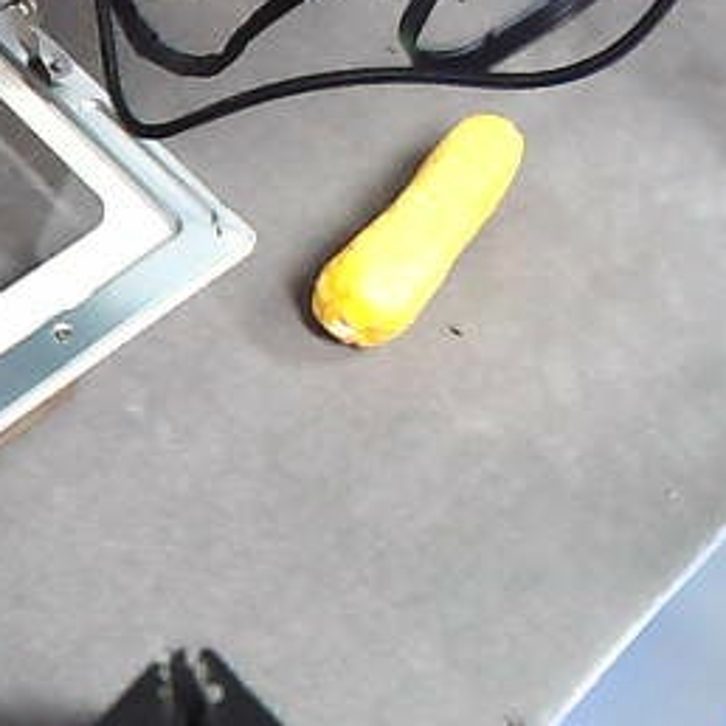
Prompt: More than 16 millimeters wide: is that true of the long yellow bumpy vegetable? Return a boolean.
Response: True

